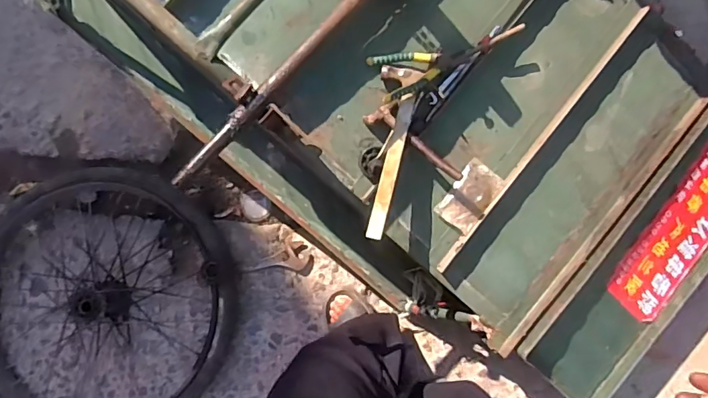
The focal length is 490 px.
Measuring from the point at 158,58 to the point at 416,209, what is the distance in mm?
687

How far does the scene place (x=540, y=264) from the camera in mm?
998

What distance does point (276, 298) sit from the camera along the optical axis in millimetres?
1279

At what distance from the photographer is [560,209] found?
99.0 centimetres

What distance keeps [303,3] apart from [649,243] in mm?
876

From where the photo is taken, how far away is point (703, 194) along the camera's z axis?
104.9 centimetres

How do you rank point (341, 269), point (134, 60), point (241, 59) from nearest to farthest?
point (241, 59), point (134, 60), point (341, 269)

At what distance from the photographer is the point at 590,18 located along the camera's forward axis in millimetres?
957

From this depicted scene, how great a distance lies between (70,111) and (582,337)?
55.03 inches

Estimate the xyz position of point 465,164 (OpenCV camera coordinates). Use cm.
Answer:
(22.3, -7.0, 96.1)

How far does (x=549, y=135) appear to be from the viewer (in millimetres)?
977

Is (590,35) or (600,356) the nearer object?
(590,35)

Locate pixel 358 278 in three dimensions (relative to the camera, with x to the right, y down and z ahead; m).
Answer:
(0.015, 0.197, 1.244)

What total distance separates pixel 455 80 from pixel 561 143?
0.263 meters

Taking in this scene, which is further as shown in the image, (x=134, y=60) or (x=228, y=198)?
(x=228, y=198)

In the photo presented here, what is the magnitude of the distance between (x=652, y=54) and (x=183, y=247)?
1198mm

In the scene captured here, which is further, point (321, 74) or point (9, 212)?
point (9, 212)

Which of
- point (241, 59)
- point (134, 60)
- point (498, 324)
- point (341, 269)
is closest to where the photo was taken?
point (241, 59)

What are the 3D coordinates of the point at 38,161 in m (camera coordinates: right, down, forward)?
(-0.832, -0.104, 1.370)

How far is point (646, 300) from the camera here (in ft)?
3.534

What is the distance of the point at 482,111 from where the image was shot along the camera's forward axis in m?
0.959

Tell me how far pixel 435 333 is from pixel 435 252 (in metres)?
0.387

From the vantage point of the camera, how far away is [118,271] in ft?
4.322
